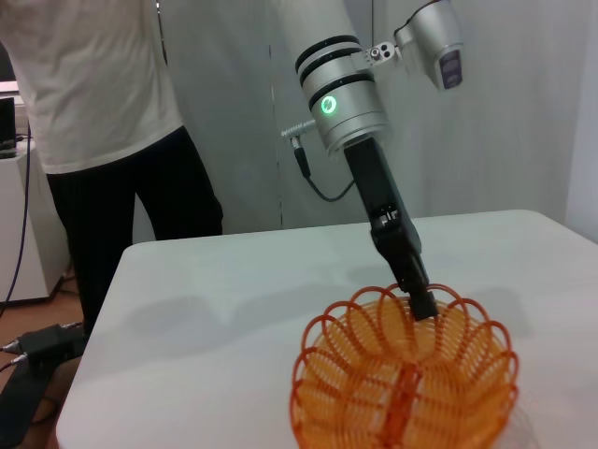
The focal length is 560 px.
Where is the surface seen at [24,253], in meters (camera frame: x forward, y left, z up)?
(2.099, 1.030, -0.102)

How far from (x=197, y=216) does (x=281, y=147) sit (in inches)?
30.39

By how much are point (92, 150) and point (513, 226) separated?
797 mm

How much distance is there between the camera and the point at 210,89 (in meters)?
1.958

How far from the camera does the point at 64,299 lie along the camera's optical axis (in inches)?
87.09

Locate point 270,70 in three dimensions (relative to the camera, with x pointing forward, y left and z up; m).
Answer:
(1.953, 0.120, 0.535)

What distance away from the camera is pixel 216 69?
1939 millimetres

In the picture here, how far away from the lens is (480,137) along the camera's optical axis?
1.264 m

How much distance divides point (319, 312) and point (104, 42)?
28.60 inches

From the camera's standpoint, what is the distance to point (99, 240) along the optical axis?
1246mm

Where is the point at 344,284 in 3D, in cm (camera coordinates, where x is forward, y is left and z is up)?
(64.7, -4.5, -6.7)

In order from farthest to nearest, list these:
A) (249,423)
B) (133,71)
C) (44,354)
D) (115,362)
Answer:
1. (44,354)
2. (133,71)
3. (115,362)
4. (249,423)

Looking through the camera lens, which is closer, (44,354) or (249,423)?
(249,423)

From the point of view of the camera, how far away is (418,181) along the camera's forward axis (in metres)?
1.638

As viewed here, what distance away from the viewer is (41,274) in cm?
213.9

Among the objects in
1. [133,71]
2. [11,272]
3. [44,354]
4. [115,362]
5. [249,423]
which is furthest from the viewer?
[11,272]

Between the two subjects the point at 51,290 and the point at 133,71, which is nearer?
the point at 133,71

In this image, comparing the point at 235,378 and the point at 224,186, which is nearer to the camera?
the point at 235,378

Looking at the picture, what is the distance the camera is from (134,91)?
1127 millimetres

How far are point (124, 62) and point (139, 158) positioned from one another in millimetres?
213

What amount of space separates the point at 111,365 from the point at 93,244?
2.642 feet

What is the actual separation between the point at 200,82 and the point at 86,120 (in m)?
0.910

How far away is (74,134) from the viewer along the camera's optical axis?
1.090 metres
